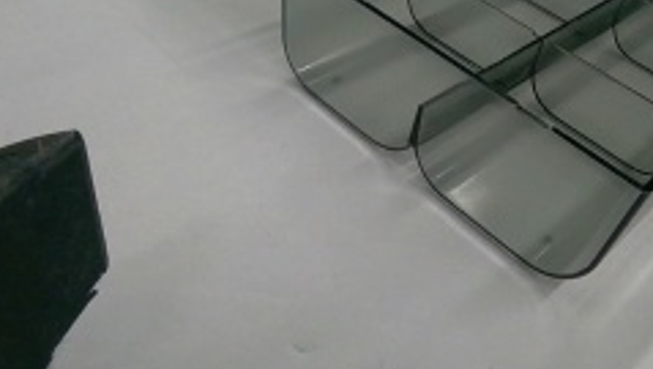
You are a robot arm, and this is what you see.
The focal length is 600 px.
- Report the depth value at the point at 296,64. In cm, please.
- About 20.4 cm.
- How far away from the viewer does the point at 23,31 sit, in cm?
- Around 21.5 cm.
- What distance separates the point at 23,31 from the point at 269,75, in cm?
- Looks like 8.7 cm.
- Range to the point at 575,261, in cm?
- I'd say 15.0 cm.
